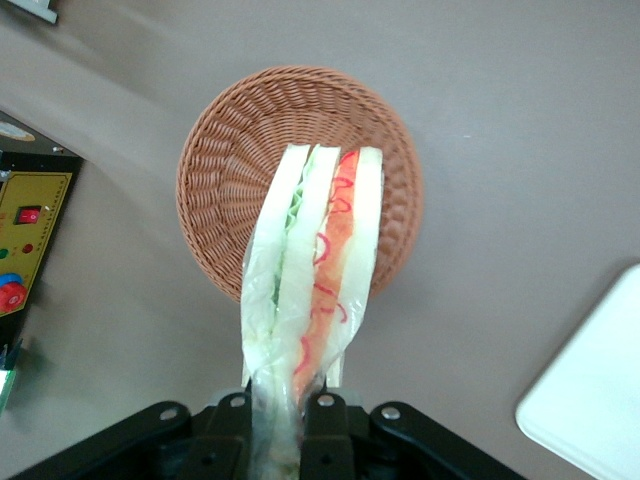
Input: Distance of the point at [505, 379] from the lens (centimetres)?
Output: About 50.0 cm from the camera.
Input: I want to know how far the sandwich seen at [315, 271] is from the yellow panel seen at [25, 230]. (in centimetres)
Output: The distance is about 52.5 cm.
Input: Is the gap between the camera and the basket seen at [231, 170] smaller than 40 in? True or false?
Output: True.
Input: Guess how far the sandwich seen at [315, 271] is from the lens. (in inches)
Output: Depth: 5.8 in.
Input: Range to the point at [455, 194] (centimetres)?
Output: Roughly 47.3 cm from the viewpoint.
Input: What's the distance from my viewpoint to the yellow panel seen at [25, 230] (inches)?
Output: Approximately 19.8 in.
